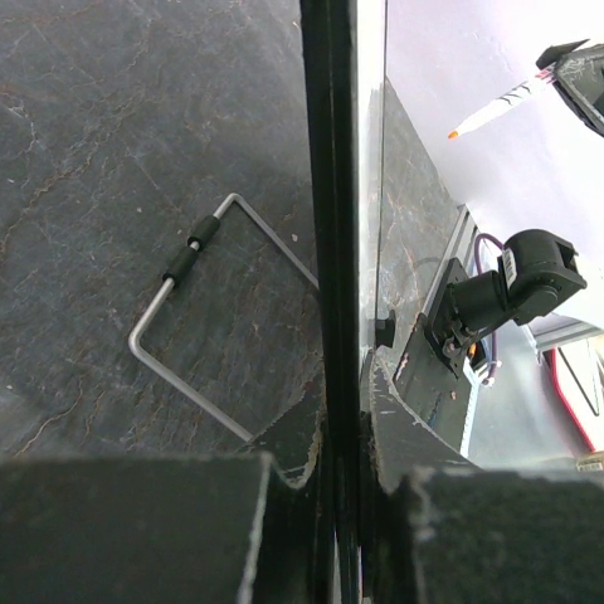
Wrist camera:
Q: Check the distance from my fingertips to the marker located at (511, 101). (Unit: centimeters)
A: 25.1 cm.
